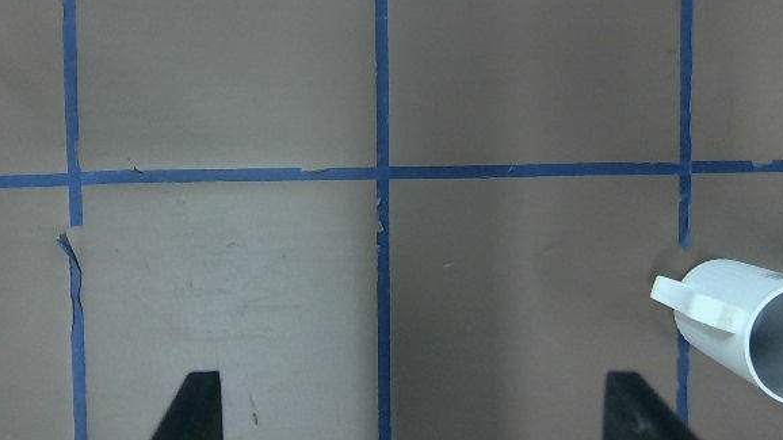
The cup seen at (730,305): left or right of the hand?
Right.
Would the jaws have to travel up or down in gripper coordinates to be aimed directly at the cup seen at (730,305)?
Down.
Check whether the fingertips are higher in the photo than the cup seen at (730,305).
Nope.
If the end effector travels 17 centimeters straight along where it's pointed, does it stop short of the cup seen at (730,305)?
Yep.
